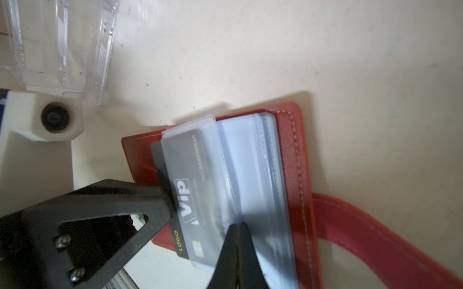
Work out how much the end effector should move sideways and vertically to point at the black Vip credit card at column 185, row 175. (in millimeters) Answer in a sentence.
That's 34 mm to the left and 20 mm up.

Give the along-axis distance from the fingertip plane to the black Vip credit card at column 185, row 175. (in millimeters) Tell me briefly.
Roughly 25 mm ahead of the tips.

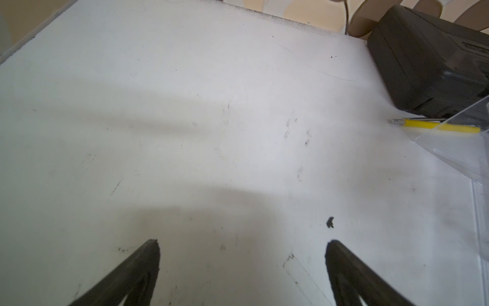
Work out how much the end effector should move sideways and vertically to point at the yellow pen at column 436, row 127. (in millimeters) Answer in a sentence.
That's 281 mm to the right and 7 mm up.

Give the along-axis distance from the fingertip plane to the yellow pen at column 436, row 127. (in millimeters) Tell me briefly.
Roughly 174 mm ahead of the tips.

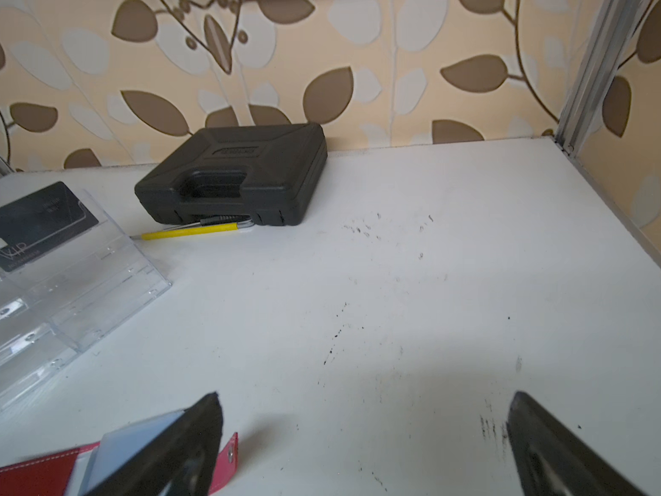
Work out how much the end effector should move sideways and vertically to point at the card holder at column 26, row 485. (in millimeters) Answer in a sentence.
That's 255 mm to the left and 159 mm down.

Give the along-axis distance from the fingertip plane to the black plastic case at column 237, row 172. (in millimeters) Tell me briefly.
Roughly 335 mm ahead of the tips.

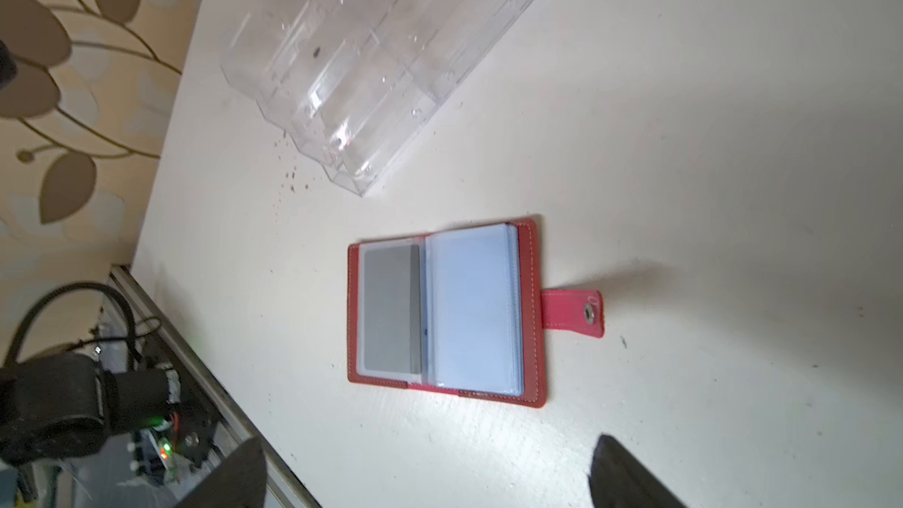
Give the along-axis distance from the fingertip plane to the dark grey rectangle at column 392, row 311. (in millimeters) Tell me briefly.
Roughly 164 mm ahead of the tips.

